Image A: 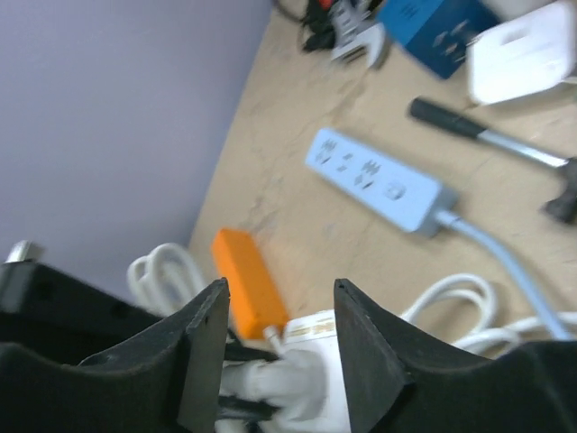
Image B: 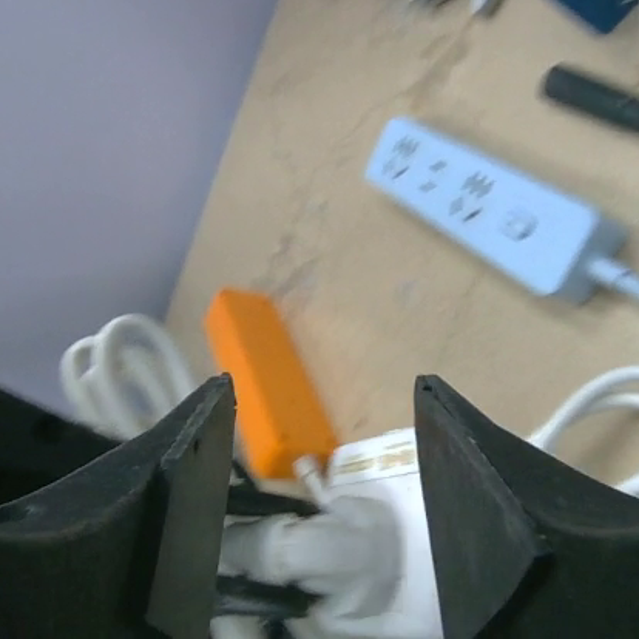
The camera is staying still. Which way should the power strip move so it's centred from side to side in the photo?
left
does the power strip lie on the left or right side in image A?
right
